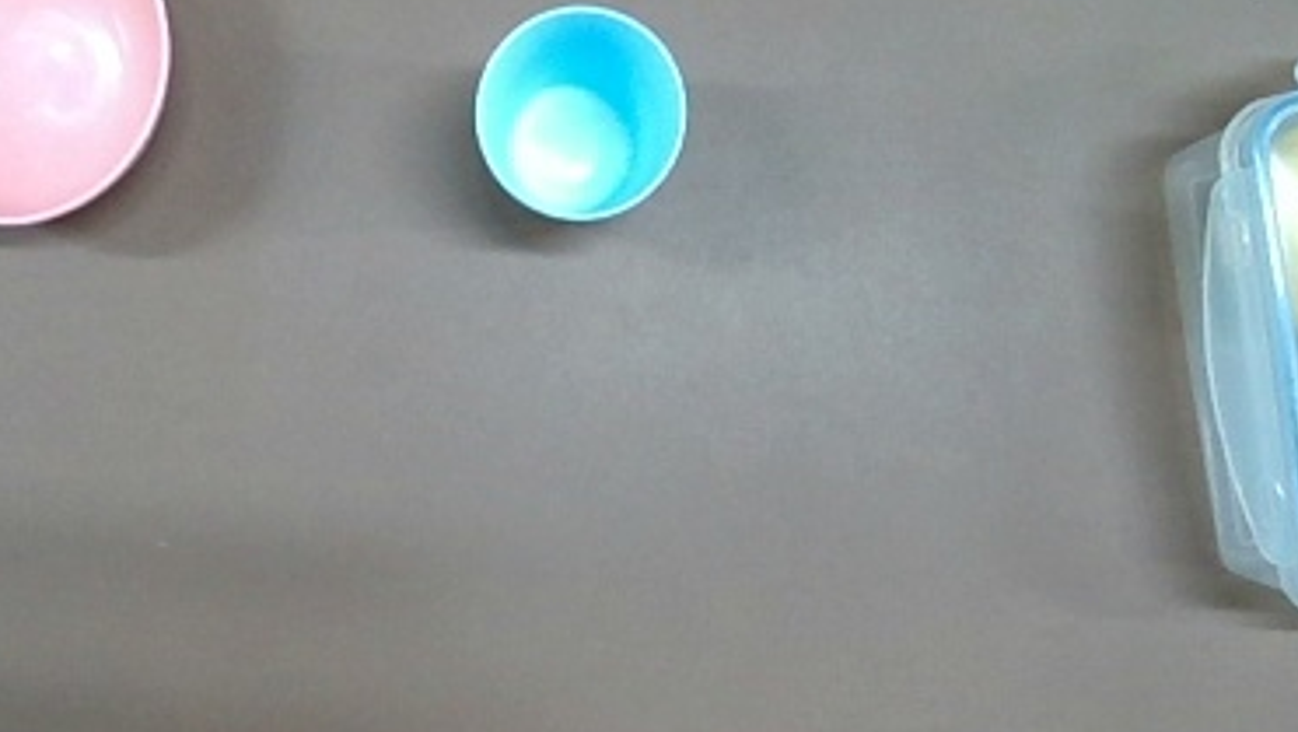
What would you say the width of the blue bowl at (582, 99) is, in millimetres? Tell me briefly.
81 mm, roughly.
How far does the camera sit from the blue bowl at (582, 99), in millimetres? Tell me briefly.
Depth: 555 mm.
